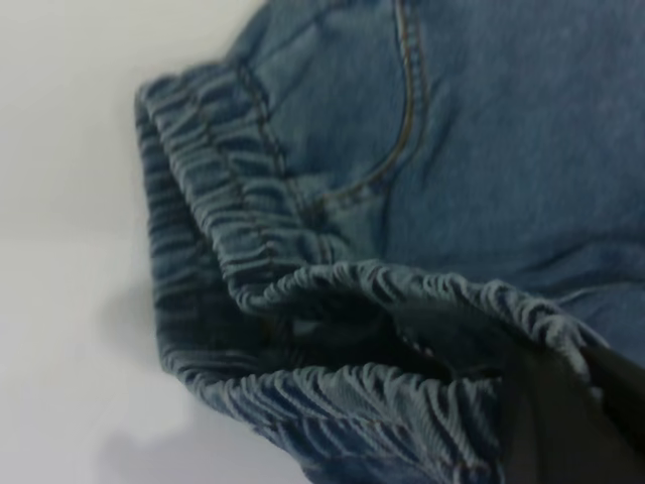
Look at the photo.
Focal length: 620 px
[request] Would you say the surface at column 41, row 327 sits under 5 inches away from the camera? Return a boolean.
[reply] False
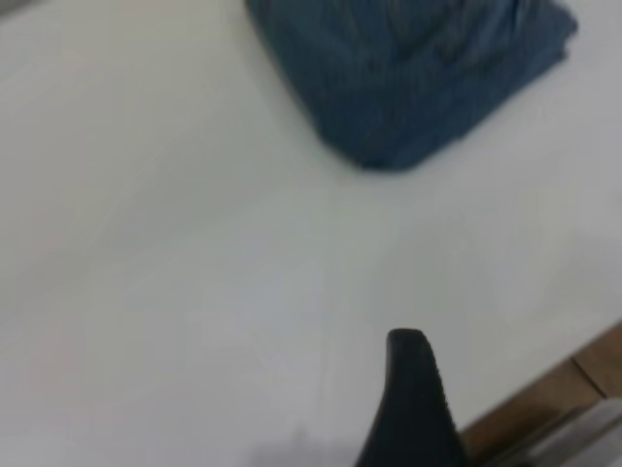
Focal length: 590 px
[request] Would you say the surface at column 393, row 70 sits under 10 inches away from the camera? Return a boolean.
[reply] False
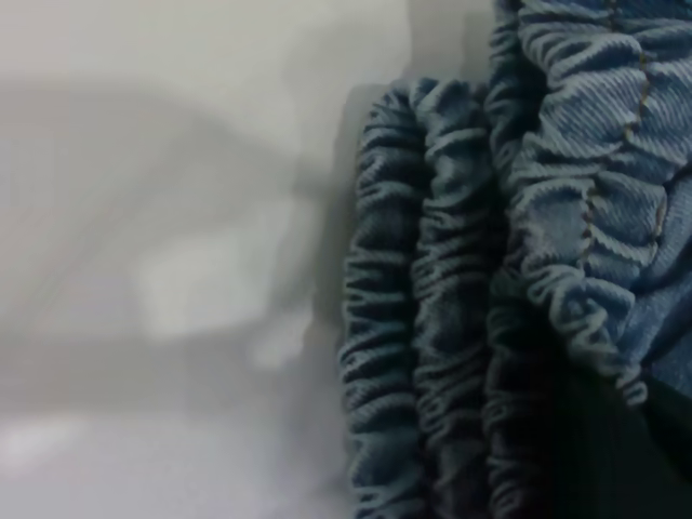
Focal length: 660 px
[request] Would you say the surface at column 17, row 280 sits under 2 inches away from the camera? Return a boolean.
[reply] False
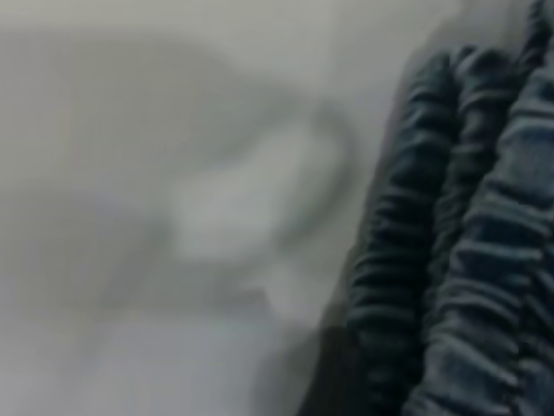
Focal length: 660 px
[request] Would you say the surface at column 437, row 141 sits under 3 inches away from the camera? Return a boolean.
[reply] False
